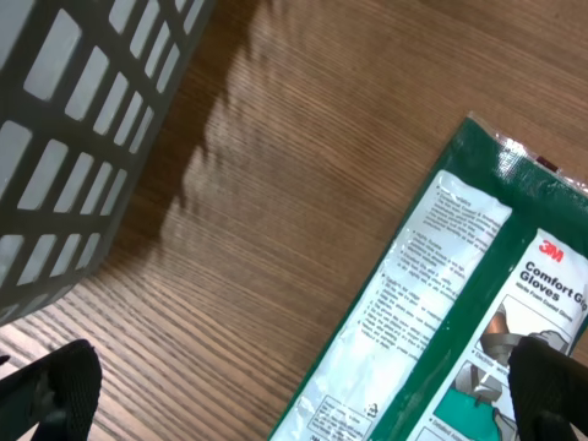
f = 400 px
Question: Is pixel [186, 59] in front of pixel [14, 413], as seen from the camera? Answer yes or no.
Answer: no

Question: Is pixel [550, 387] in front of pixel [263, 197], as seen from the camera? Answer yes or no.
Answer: yes

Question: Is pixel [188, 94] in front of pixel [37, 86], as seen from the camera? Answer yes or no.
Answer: no

